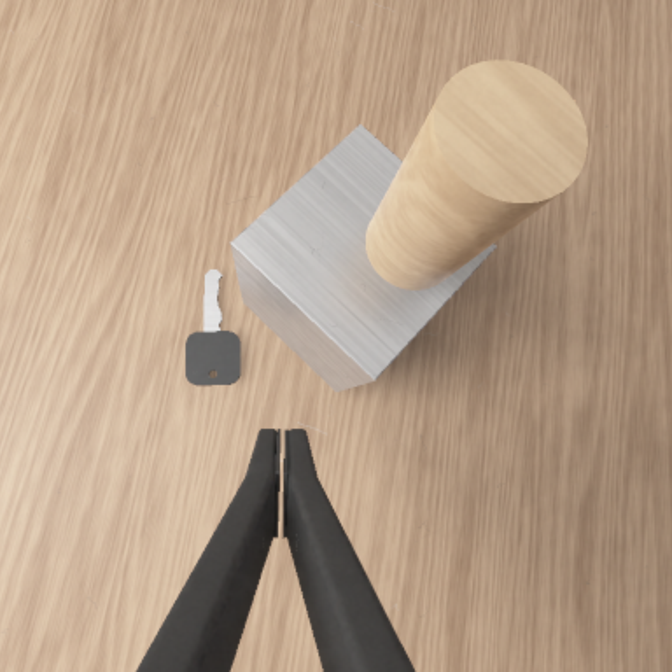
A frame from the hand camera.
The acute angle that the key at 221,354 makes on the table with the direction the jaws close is 87°.
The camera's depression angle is 76°.
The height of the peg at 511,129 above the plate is 6 centimeters.
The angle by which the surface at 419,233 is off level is 90°.
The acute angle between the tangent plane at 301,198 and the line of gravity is 90°.
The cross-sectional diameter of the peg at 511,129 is 3 centimeters.
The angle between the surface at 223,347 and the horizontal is 0°.
